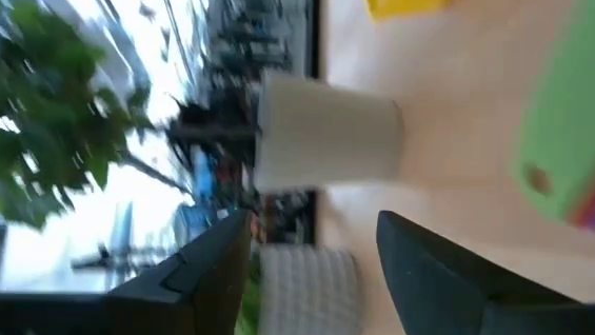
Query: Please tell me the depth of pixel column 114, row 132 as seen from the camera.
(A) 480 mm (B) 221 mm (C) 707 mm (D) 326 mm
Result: (D) 326 mm
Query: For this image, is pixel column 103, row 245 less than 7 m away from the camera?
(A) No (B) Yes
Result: (B) Yes
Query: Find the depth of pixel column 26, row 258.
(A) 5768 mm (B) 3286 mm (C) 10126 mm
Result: (B) 3286 mm
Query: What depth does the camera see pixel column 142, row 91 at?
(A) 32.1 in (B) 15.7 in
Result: (B) 15.7 in
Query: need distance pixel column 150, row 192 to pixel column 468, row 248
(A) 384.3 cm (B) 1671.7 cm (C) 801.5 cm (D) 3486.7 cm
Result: (A) 384.3 cm
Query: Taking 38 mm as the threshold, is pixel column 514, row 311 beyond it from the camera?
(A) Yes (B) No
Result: (A) Yes
